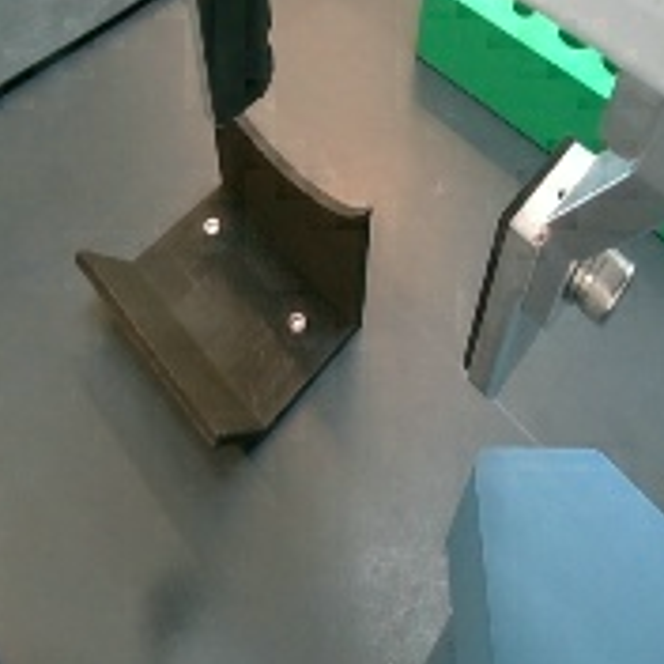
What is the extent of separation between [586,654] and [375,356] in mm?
214

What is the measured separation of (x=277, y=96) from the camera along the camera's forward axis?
1.411 feet

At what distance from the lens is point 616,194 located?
0.095 metres

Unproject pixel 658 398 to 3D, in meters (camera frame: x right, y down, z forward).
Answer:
(0.182, 0.028, 0.329)

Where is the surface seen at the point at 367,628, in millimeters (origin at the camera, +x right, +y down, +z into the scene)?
(17, 103, 274)

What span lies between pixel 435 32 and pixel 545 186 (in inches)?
13.87

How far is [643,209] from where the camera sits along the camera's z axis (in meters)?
0.093

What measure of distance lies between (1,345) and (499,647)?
309 mm

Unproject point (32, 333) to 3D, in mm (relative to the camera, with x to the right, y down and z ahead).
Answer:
(-174, 1, 338)

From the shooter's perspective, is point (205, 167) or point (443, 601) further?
point (205, 167)

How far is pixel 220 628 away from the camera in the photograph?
27.3 cm

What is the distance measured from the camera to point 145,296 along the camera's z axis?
1.083 feet

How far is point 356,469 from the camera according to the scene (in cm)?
30.8

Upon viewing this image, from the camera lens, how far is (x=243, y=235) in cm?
36.2

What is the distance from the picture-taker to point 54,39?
0.440m

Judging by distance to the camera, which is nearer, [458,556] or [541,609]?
[541,609]

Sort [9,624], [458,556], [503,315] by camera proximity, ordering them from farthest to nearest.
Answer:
[9,624], [458,556], [503,315]

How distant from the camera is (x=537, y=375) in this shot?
1.093ft

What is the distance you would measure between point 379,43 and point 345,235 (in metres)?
0.209

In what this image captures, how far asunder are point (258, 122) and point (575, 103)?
212 mm

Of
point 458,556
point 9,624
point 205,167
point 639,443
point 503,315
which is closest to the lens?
point 503,315

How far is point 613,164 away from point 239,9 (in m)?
0.095
